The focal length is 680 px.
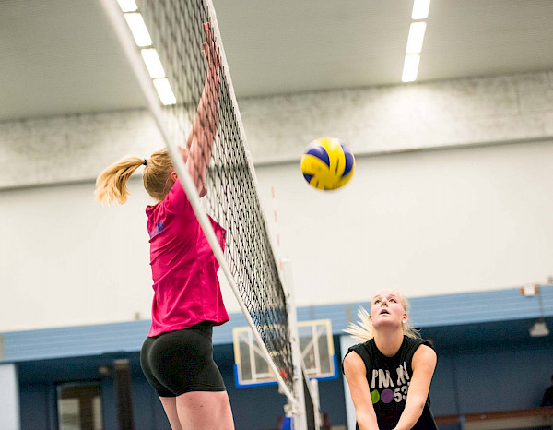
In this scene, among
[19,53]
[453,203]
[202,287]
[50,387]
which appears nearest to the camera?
[202,287]

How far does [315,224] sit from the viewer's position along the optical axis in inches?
521

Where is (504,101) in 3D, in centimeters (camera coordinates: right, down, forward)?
(445, -220, 1330)

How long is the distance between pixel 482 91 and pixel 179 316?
12059mm

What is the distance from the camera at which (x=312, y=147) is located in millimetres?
5484

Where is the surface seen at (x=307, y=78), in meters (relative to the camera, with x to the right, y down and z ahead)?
(0.59, -2.59, 12.98)

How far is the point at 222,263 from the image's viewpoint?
216cm

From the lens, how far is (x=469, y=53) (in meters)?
12.5

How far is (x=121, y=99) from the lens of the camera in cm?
1317

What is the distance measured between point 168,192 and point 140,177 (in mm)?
10963

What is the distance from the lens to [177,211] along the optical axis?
2479 mm

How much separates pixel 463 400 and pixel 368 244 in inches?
169

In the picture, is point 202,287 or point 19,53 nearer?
point 202,287

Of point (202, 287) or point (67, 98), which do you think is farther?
point (67, 98)

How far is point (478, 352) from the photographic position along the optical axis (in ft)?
48.8

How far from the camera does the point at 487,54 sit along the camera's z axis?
1262cm

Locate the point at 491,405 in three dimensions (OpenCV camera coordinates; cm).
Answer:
(457, 404, 1447)

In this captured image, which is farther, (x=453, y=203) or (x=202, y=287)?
(x=453, y=203)

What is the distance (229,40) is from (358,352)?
8730 millimetres

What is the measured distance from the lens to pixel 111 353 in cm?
1165

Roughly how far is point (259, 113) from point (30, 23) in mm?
4637

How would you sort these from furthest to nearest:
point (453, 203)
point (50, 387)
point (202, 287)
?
1. point (50, 387)
2. point (453, 203)
3. point (202, 287)

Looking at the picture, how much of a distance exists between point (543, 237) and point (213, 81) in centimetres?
1169
